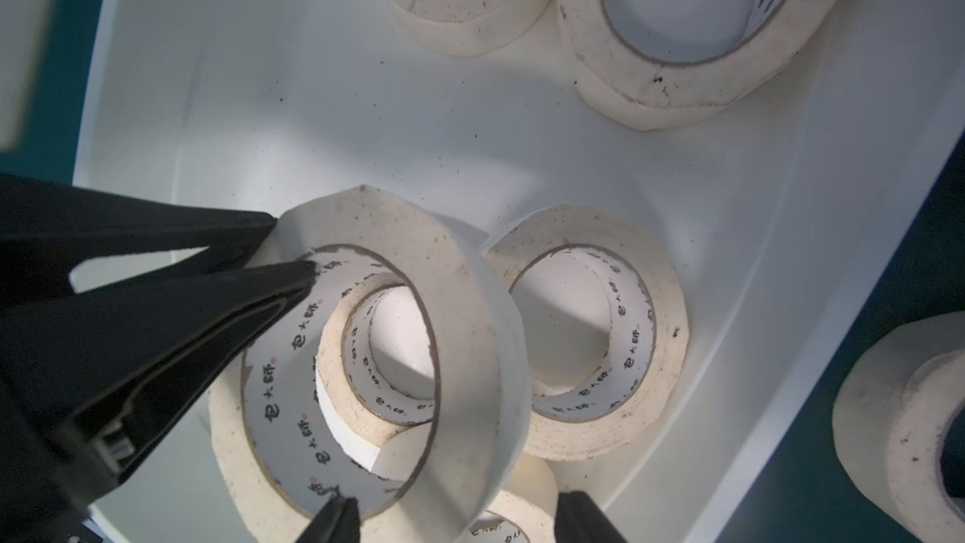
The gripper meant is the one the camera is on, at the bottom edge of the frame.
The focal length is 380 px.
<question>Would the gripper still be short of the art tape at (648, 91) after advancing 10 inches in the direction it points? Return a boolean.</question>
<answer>false</answer>
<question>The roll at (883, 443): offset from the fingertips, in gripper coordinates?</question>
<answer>right by 8.5 inches, down by 1.9 inches, forward by 3.1 inches</answer>
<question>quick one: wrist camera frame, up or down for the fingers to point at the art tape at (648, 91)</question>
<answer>up</answer>
